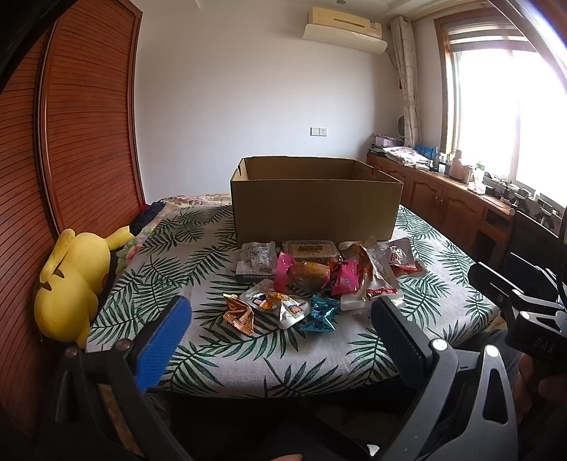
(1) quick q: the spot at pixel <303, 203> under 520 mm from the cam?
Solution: yes
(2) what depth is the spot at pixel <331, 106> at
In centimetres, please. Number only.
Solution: 189.9
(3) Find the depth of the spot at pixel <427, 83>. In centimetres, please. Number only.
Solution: 135.7
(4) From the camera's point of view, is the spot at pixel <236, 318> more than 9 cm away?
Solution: yes
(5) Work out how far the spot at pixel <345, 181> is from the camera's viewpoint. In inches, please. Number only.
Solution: 13.1
